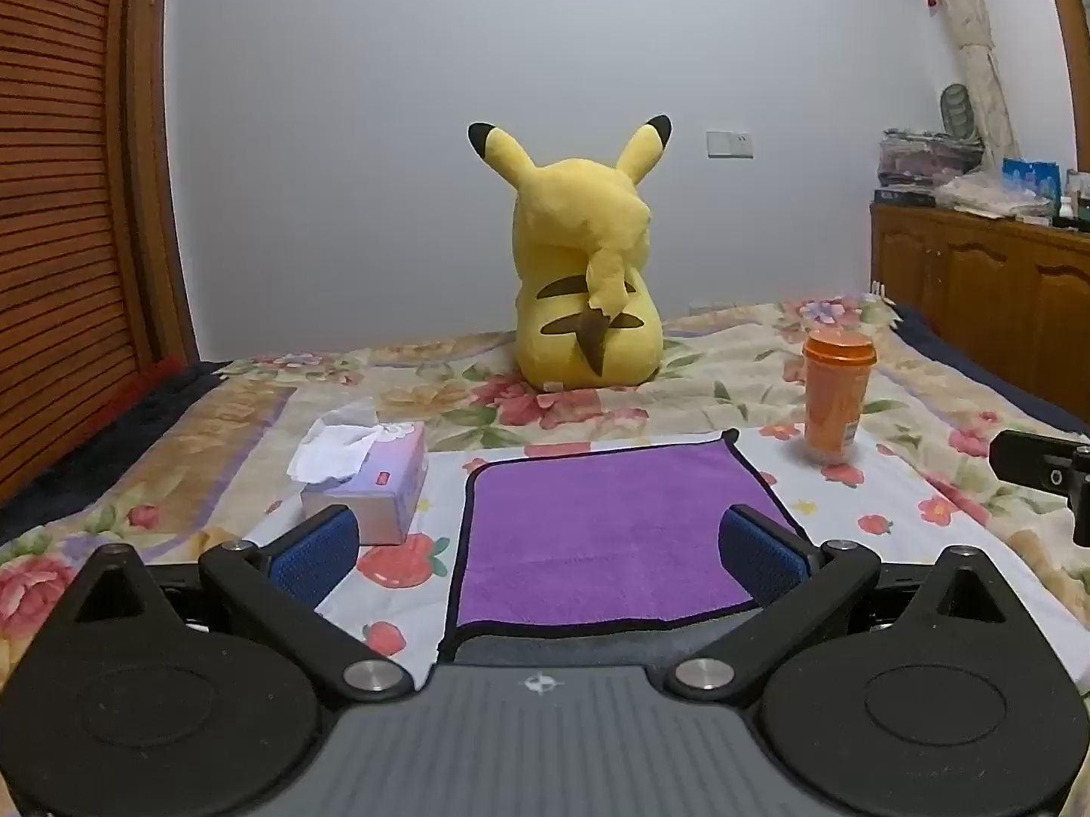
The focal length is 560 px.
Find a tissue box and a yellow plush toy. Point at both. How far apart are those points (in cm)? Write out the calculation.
Tissue box: at (380, 496), depth ≈ 46.0 cm
Yellow plush toy: at (589, 329), depth ≈ 80.6 cm
Gap in the image plane ≈ 26.8 cm
Depth gap = 80.6 - 46.0 = 34.6 cm
Straight-line distance = sqrt(gap in the image plane^2 + depth gap^2) = sqrt(26.8^2 + 34.6^2) = 43.8 cm
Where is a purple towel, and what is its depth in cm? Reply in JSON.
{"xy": [602, 537], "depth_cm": 46.6}
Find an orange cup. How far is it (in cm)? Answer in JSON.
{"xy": [840, 359], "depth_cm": 51.0}
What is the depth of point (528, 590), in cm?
40.6
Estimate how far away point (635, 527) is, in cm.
47.6
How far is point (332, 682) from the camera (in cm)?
5.9
